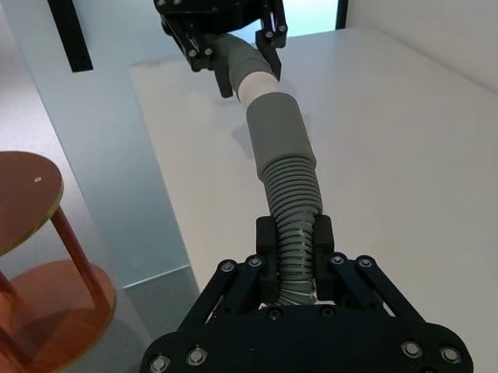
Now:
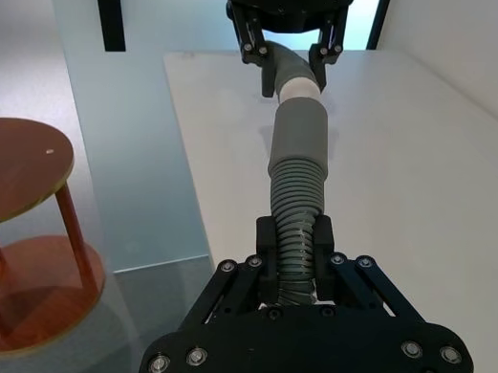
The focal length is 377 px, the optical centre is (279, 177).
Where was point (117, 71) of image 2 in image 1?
[89, 90]
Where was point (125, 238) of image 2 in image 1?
[128, 253]
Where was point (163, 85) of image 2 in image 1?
[138, 97]
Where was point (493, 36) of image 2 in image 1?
out of view
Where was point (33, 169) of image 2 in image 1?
[24, 200]
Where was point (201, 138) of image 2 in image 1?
[172, 145]
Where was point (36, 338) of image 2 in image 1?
[57, 363]
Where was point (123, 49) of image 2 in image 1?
[90, 67]
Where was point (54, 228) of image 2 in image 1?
[58, 253]
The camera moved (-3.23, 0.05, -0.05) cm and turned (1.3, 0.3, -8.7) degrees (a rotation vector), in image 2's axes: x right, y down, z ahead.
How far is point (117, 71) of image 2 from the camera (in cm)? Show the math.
Match in image 1: (89, 90)
Lens distortion: small
Corrected for the turn = (89, 90) rotated by (-1.3, -0.3, 8.7) degrees = (102, 71)
Disparity in x = 102 − 117 = -15 px
Pixels from centre = 102 − 279 = -177 px
Depth = (focal length × move right − pixels from centre × move ahead) / disparity = (377 × (-3.23) − (-177) × (-0.05)) / (-15) = (-1217.71 − 8.85) / (-15) = -1226.56 / (-15) = 81.8 cm
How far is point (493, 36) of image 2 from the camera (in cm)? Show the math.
Match in image 1: out of view, so can't triangulate
Depth ≈ 65.9 cm
